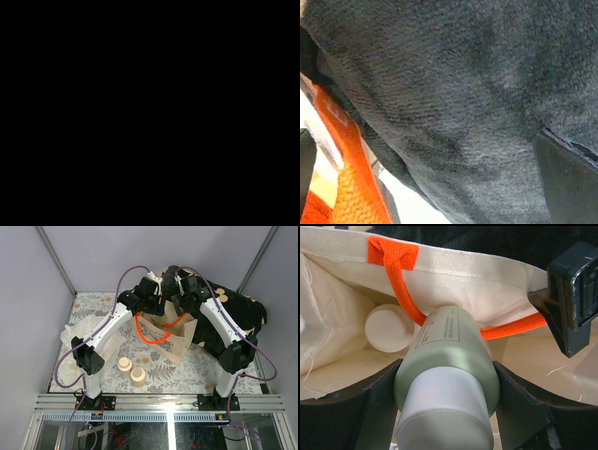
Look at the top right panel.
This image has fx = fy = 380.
<question>Tell me the distance between the camera and the point at (491, 213). In m, please. Round it. Number only.</question>
<answer>0.21</answer>
<question>At what distance from the camera does the point at (576, 42) appear (m)? Round it. Number only.</question>
<answer>0.13</answer>
<question>Of the two, the point at (483, 120) and the point at (563, 30), which is closest to the camera?</question>
<answer>point at (563, 30)</answer>
<question>Who's farther from the camera here, the point at (417, 181) or the point at (415, 47)?</question>
<answer>point at (417, 181)</answer>
<question>depth of the point at (438, 34)
In m, please. Round it. Number only.</question>
<answer>0.14</answer>
<question>For the log: distance between the point at (576, 42) and the point at (417, 181) (m)? Round it. Number only.</question>
<answer>0.17</answer>
